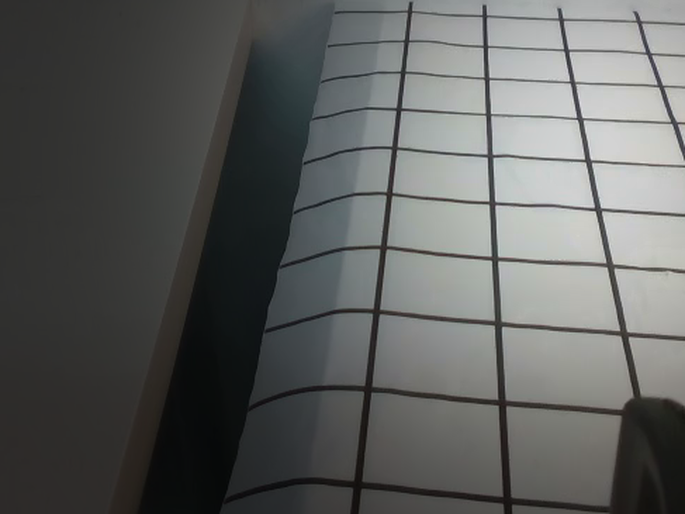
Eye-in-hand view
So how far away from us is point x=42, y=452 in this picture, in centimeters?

31.6 centimetres

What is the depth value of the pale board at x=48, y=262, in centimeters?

39.2 centimetres

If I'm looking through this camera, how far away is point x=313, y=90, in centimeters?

65.0 centimetres

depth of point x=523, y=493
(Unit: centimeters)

32.2 centimetres

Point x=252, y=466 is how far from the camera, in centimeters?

33.6 centimetres

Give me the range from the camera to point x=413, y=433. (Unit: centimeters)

33.9 centimetres

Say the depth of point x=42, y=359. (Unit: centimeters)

35.0 centimetres

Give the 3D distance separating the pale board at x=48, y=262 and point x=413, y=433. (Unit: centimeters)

18.3 centimetres

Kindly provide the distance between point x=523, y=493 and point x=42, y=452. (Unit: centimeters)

17.7 centimetres

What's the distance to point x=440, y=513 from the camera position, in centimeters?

31.4 centimetres

